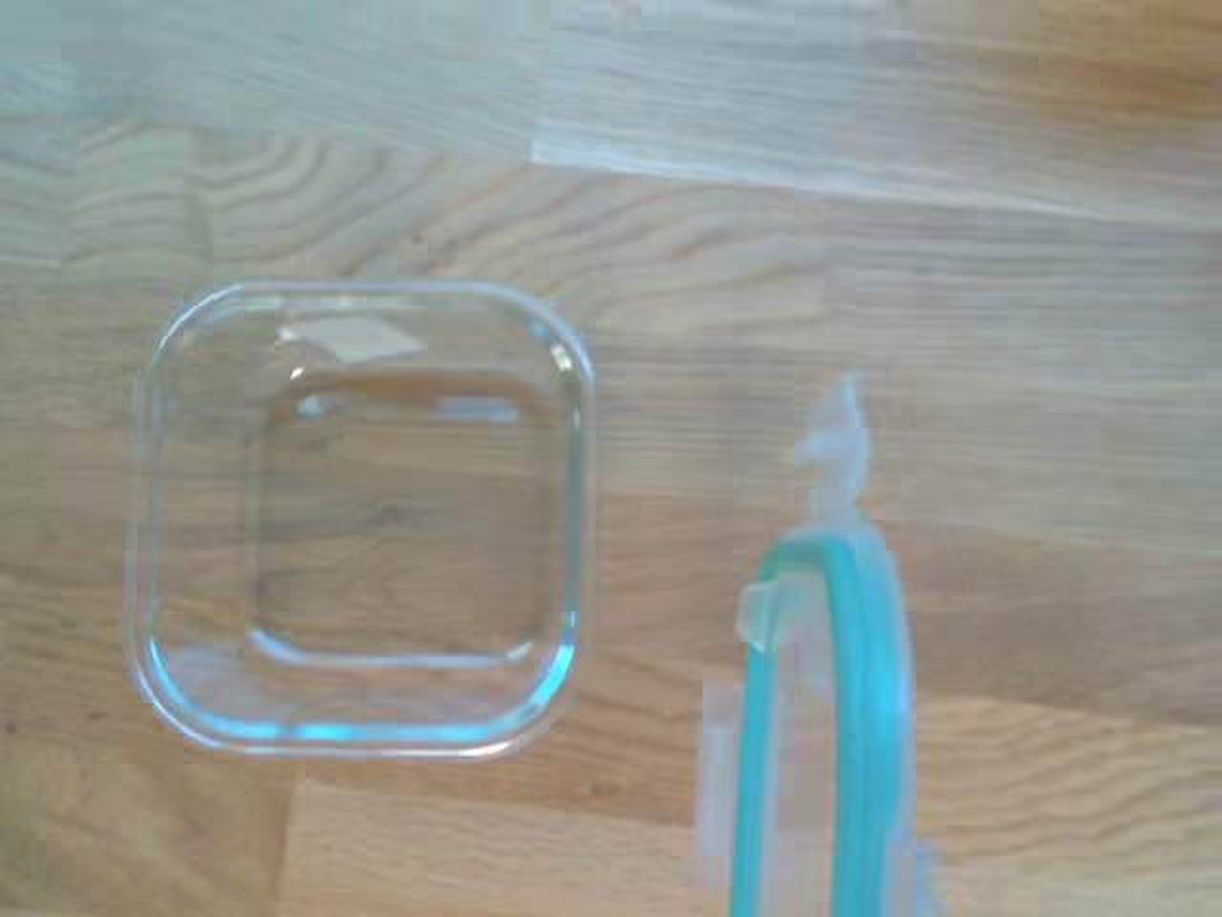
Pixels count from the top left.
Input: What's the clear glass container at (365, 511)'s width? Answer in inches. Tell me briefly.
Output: The width of the clear glass container at (365, 511) is 5.8 in.
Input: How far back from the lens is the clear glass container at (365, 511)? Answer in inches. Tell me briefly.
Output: The distance from the camera to the clear glass container at (365, 511) is 14.6 in.
